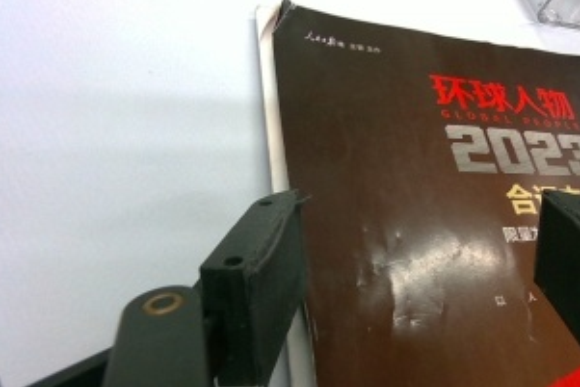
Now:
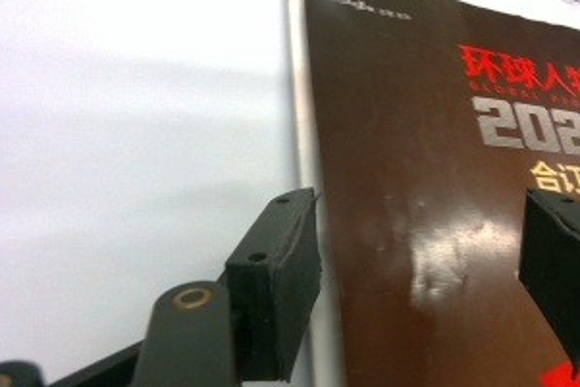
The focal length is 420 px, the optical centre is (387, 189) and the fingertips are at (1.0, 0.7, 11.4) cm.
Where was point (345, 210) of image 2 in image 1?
[322, 247]
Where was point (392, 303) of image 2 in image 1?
[372, 339]
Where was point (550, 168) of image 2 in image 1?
[525, 190]
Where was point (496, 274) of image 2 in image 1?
[476, 302]
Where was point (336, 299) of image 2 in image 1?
[311, 338]
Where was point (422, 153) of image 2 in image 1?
[398, 183]
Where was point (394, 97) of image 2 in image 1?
[367, 130]
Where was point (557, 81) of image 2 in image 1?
[529, 104]
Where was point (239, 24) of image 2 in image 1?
[209, 65]
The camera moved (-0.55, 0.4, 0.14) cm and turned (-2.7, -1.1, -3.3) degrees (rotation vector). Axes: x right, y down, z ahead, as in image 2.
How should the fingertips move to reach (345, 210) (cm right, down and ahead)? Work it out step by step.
Same point in image 1: (322, 247)
Lens distortion: small
Without the rotation = (322, 247) rotated by (2.7, 1.1, 3.3) degrees = (328, 223)
Parallax in x = 328 − 345 = -17 px
Pixels from centre = 328 − 387 = -59 px
Depth = (focal length × move right − pixels from centre × move ahead) ÷ parallax = (420 × (-0.55) − (-59) × 0.14) ÷ (-17) = (-231 − (-8.26)) ÷ (-17) = -222.74 ÷ (-17) = 13.1 cm
Right of the camera = (x − centre x) × depth ÷ focal length = (345 − 387) × 13.1 ÷ 420 = -1.3 cm
Down from the camera = (y − centre y) × depth ÷ focal length = (210 − 189) × 13.1 ÷ 420 = 0.7 cm
From the fingertips = (right, down, depth) − fingertips = (-1.3, 0.7, 13.1) − (1.0, 0.7, 11.4) = (-2.3, 0.0, 1.7) cm
Between the fingers? no
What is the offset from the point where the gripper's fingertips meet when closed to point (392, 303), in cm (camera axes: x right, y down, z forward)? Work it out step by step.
Same point in image 1: (372, 339)
Lens distortion: small
Without the rotation = (372, 339) rotated by (2.7, 1.1, 3.3) degrees = (372, 316)
Parallax in x = 372 − 392 = -20 px
Pixels from centre = 372 − 387 = -15 px
Depth = (focal length × move right − pixels from centre × move ahead) ÷ parallax = (420 × (-0.55) − (-15) × 0.14) ÷ (-20) = (-231 − (-2.1)) ÷ (-20) = -228.9 ÷ (-20) = 11.4 cm
Right of the camera = (x − centre x) × depth ÷ focal length = (392 − 387) × 11.4 ÷ 420 = 0.1 cm
Down from the camera = (y − centre y) × depth ÷ focal length = (303 − 189) × 11.4 ÷ 420 = 3.1 cm
From the fingertips = (right, down, depth) − fingertips = (0.1, 3.1, 11.4) − (1.0, 0.7, 11.4) = (-0.9, 2.4, 0.0) cm
Between the fingers? no
